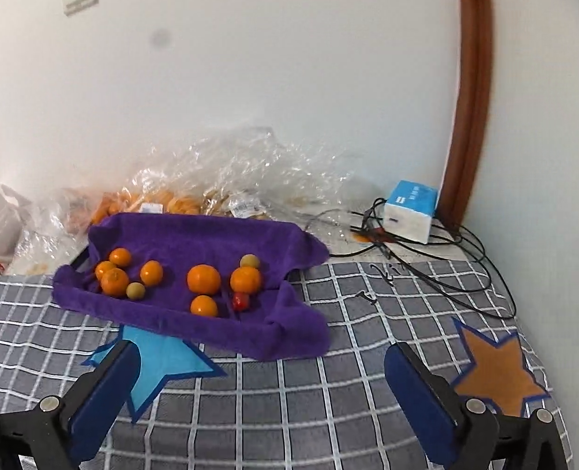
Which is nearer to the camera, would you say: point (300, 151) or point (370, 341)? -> point (370, 341)
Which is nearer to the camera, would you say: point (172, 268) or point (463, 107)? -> point (172, 268)
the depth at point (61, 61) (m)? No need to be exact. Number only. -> 0.39
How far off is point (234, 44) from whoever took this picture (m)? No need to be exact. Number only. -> 0.44
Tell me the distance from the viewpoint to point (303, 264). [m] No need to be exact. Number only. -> 0.39
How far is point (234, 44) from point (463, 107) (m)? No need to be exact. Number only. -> 0.47
